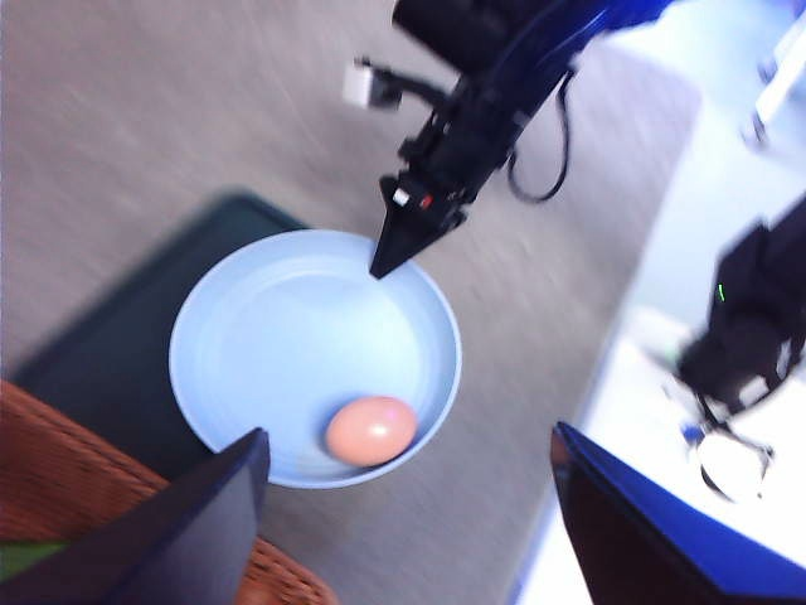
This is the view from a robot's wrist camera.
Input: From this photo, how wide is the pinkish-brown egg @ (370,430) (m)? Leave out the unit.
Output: 0.06
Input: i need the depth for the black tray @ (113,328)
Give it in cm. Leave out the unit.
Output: 46
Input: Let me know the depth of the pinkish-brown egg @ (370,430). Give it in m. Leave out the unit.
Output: 0.38
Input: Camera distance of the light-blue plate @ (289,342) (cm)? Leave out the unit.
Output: 45
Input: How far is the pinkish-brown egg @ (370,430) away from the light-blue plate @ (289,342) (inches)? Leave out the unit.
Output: 4
